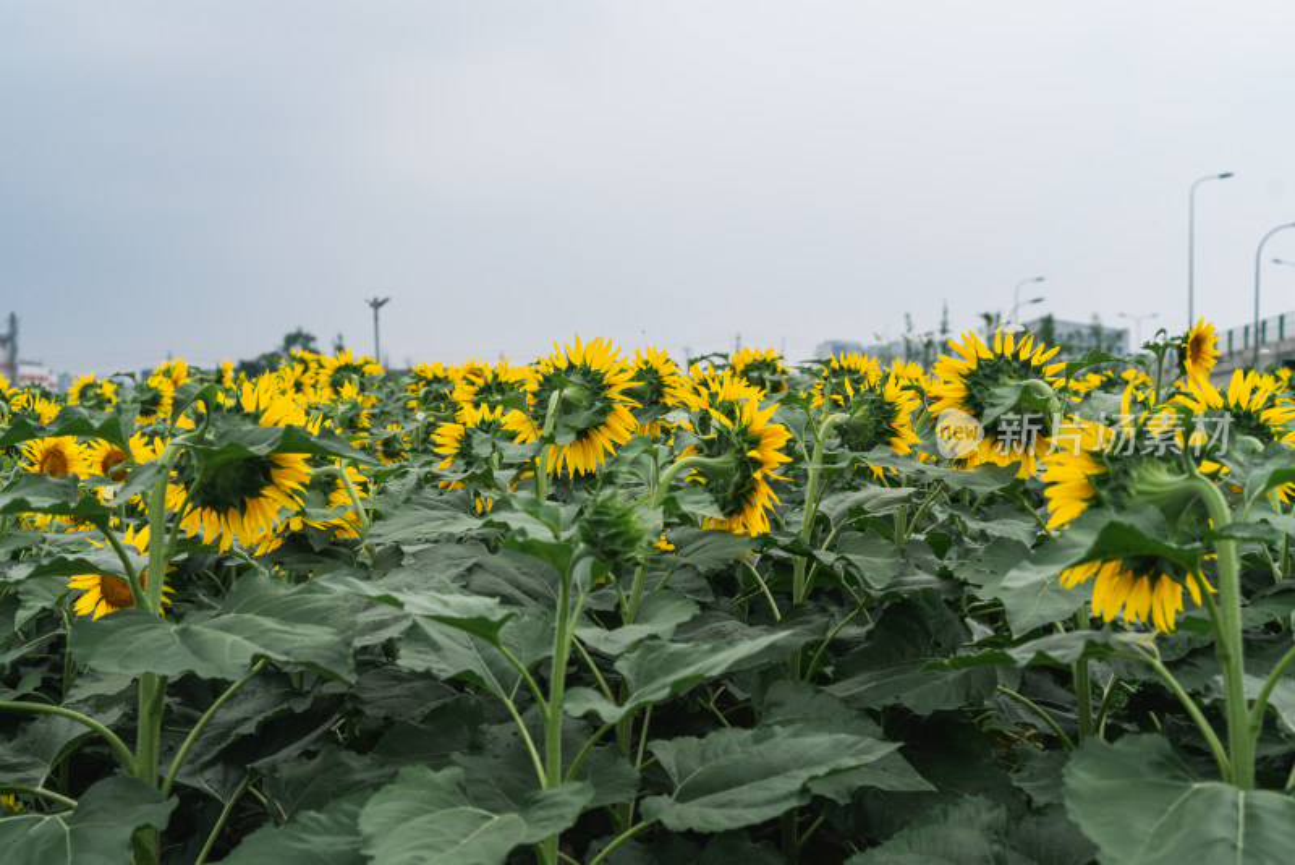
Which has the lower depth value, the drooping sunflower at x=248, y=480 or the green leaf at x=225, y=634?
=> The green leaf.
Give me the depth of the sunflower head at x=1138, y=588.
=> Approx. 1.16 meters.
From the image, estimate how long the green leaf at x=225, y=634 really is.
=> Approx. 0.26 meters.
